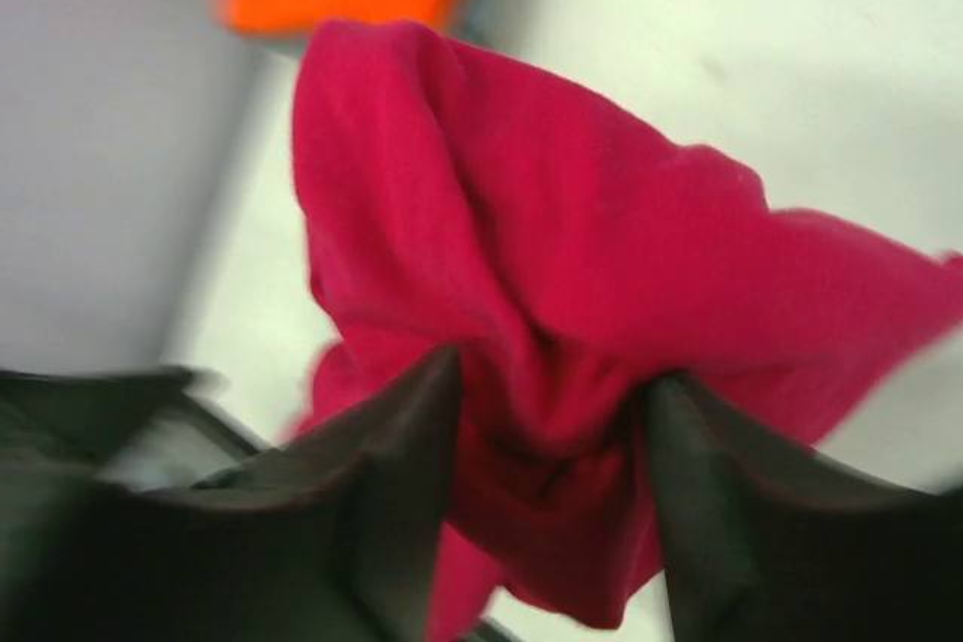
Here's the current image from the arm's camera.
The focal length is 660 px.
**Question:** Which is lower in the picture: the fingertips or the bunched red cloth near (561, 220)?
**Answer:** The fingertips are lower in the picture.

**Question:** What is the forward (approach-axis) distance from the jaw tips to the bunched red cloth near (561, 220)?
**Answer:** 1.2 centimetres in the pointing direction.

